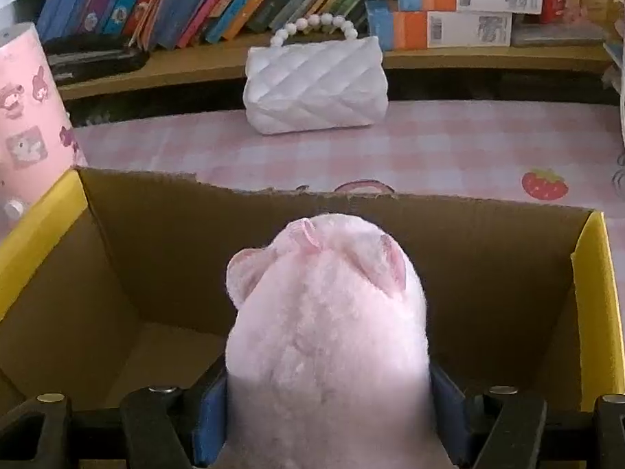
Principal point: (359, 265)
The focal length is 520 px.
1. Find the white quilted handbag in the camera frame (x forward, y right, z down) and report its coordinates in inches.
(16.7, -0.5, -5.1)
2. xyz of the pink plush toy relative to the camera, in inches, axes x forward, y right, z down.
(4.2, 0.0, 0.8)
